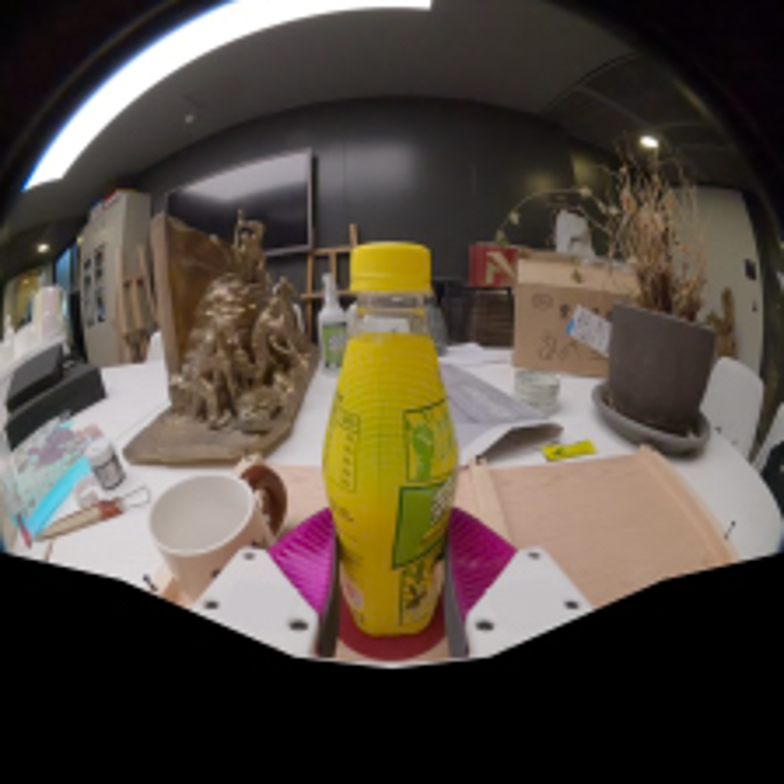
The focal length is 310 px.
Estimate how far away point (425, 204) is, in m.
2.030
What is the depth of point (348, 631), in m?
0.162
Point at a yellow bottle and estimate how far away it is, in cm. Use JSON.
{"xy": [390, 446], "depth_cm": 9.8}
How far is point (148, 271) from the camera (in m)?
2.033
